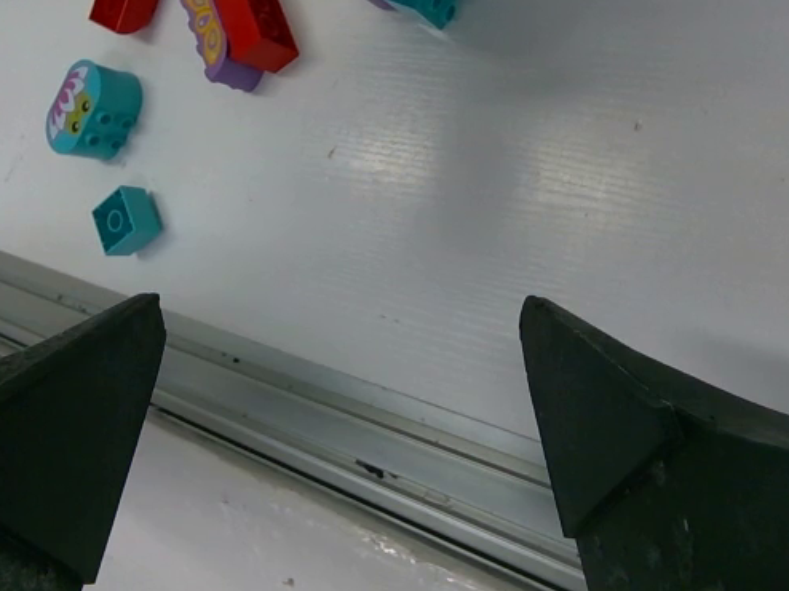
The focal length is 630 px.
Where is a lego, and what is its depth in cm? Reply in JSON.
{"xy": [96, 109], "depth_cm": 37.7}
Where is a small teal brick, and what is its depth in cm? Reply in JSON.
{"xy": [128, 221], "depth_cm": 37.6}
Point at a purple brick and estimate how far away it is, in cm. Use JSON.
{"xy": [224, 69], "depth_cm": 32.7}
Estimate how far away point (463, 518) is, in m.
0.289
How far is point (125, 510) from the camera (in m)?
0.385
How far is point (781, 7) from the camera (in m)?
0.225
